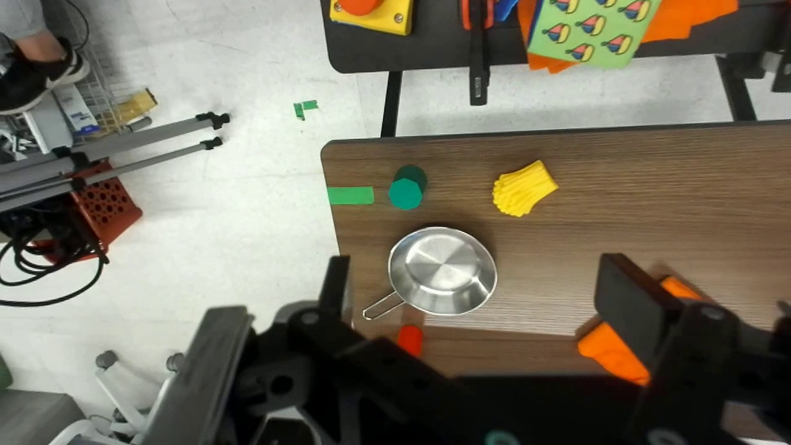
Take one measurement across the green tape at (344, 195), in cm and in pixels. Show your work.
Physical size ≈ 5.8 cm
Edges: (329, 196), (373, 195)
Size in the image = √((373 − 329)² + (196 − 195)²) = 44 px
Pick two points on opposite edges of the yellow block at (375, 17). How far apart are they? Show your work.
Physical size ≈ 7.3 cm
Edges: (330, 17), (411, 17)
Size in the image = 411 − 330 = 81 px
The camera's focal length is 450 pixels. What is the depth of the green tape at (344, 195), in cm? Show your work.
Distance = focal length × physical size / size in the image = 450 × 5.8 / 44 = 59.3 cm
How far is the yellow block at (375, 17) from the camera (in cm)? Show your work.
Distance = focal length × physical size / size in the image = 450 × 7.3 / 81 = 40.6 cm
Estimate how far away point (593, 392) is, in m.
0.091
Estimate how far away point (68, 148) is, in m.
1.131
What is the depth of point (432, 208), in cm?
56.1
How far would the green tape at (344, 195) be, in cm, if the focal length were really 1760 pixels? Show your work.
Distance = focal length × physical size / size in the image = 1760 × 5.8 / 44 = 232.0 cm
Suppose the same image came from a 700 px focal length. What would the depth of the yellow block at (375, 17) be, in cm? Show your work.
Distance = focal length × physical size / size in the image = 700 × 7.3 / 81 = 63.1 cm
